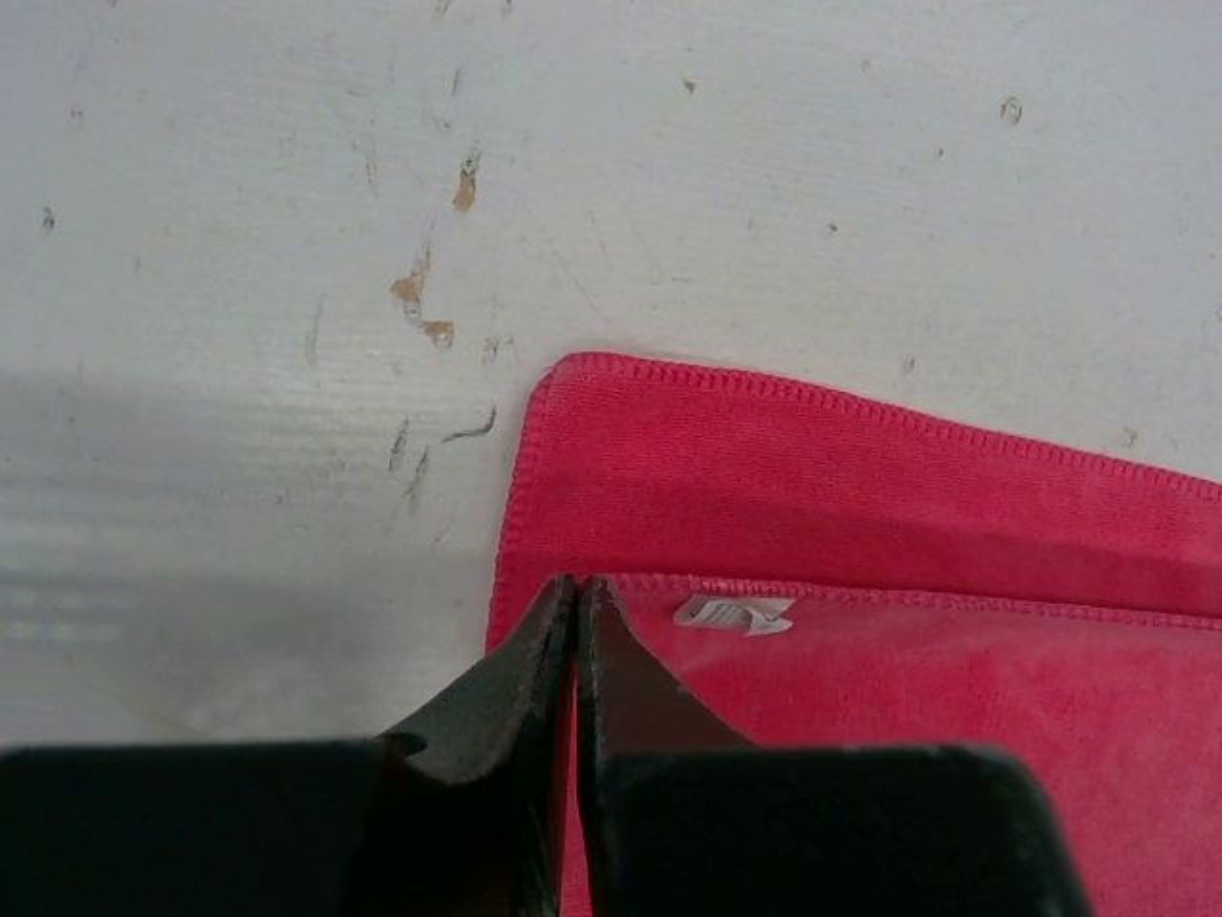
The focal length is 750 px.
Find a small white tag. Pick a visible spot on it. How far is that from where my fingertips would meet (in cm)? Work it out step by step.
Where the fingertips would meet: pixel (582, 587), depth ≈ 14.8 cm
Small white tag: pixel (753, 616), depth ≈ 20.9 cm
Ahead = object depth − fingertip depth = 20.9 − 14.8 = 6.1 cm
Right of the fingertips ≈ 4.5 cm
Down from the fingertips ≈ 1.8 cm
Total distance = √(ahead² + right² + down²) = √(6.1² + 4.5² + 1.8²) = 7.8 cm
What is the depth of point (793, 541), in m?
0.21
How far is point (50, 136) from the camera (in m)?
0.19
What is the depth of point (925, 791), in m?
0.03
